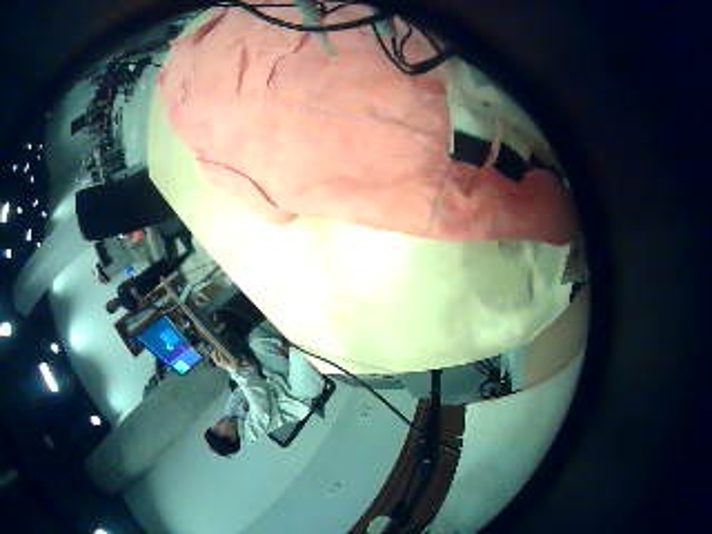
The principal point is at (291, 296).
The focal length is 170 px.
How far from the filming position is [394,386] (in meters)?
1.40

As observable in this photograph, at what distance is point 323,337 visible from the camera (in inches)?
11.46

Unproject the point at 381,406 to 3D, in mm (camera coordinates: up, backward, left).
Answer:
(-1102, -1338, -907)

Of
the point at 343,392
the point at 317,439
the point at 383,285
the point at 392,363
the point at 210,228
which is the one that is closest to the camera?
the point at 383,285

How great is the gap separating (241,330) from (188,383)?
1.17 m

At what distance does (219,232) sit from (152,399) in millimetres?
2666

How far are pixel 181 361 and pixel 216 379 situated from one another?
2.435 ft

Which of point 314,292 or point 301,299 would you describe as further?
point 301,299

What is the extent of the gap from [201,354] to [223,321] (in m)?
0.54

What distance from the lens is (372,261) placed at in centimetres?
15.5

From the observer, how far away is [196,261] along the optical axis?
8.249 ft

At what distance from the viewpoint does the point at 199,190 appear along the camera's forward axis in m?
0.24

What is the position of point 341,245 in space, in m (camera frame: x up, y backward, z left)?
(0.053, -0.166, -0.053)

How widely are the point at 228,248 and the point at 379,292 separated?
267 millimetres

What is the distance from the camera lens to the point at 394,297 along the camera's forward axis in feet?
0.53

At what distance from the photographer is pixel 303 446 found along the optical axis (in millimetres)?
1424

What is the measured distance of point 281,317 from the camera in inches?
13.38

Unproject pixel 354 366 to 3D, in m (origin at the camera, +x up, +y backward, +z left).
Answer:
(-0.133, -0.289, -0.121)

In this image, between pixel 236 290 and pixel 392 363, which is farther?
pixel 236 290

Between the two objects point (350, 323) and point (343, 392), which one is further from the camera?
point (343, 392)

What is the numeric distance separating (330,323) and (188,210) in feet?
1.23

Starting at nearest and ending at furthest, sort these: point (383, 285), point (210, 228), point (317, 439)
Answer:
point (383, 285) → point (210, 228) → point (317, 439)

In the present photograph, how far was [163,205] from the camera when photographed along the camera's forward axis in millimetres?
595
